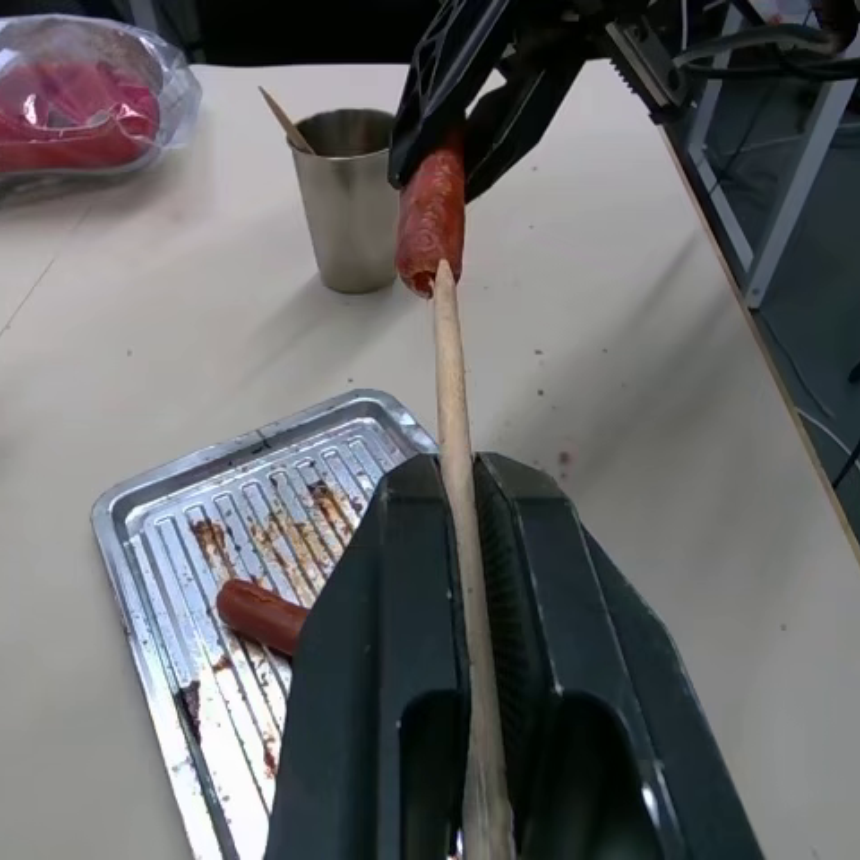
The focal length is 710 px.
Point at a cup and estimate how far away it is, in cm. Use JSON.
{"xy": [348, 197], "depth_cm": 36.5}
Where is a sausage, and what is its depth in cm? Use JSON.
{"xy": [432, 205], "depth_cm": 16.7}
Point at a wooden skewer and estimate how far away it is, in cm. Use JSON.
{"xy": [452, 393], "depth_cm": 11.0}
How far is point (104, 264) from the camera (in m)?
0.434
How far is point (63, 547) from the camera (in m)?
0.281
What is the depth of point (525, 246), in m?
0.438
